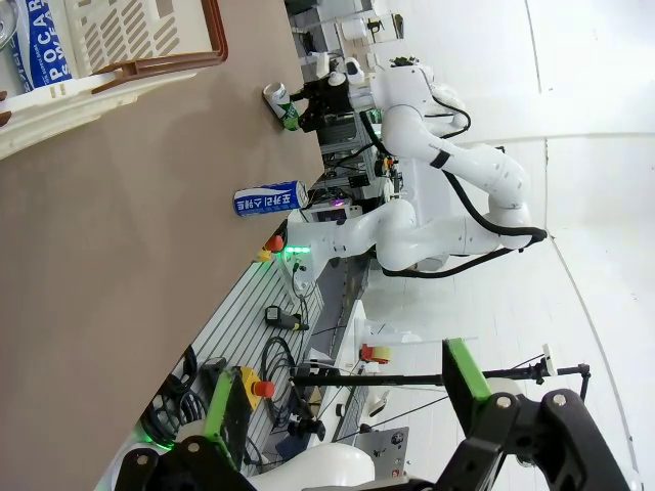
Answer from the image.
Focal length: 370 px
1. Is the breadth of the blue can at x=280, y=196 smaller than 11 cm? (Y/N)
Y
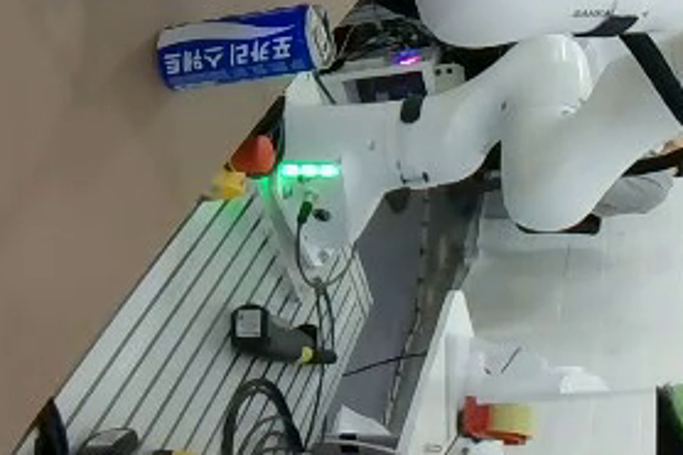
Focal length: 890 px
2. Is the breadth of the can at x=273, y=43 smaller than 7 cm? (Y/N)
Y
